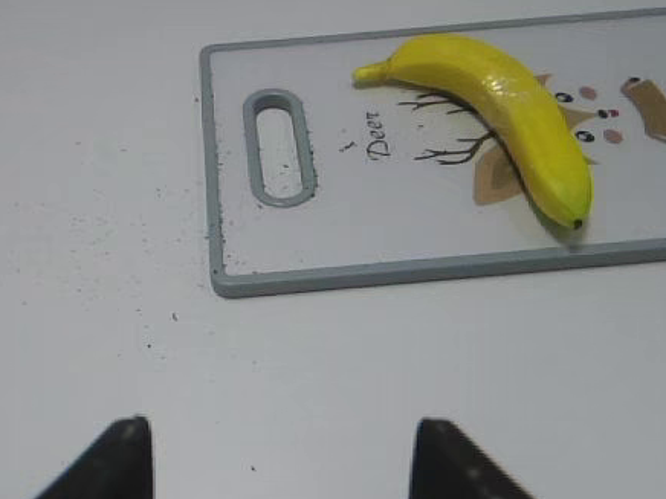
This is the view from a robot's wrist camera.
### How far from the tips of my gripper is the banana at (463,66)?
approx 41.2 centimetres

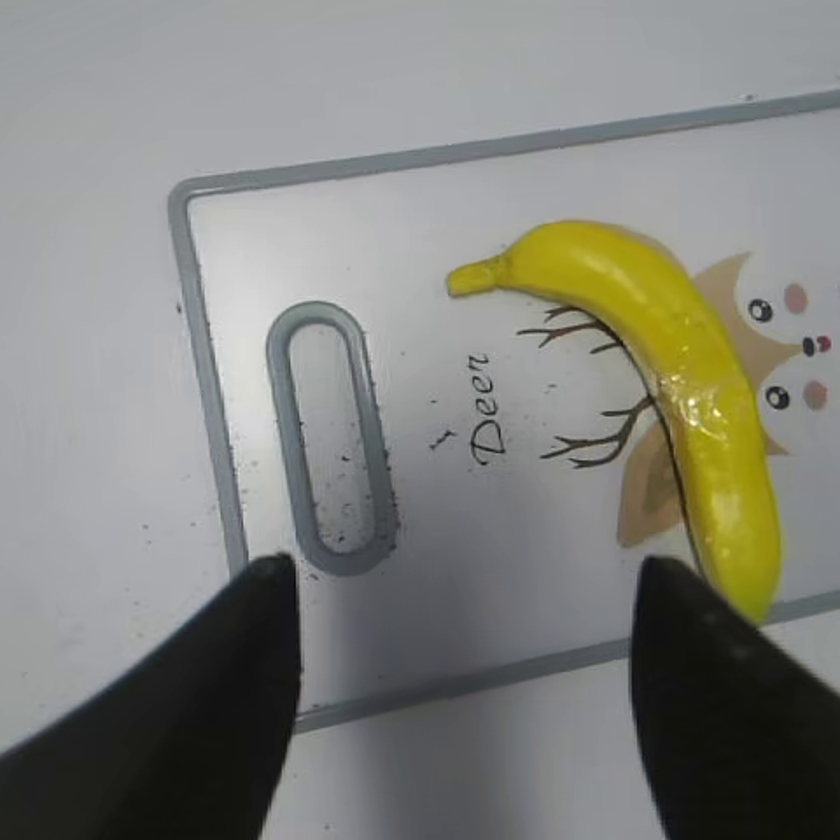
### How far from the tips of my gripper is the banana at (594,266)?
approx 22.6 centimetres

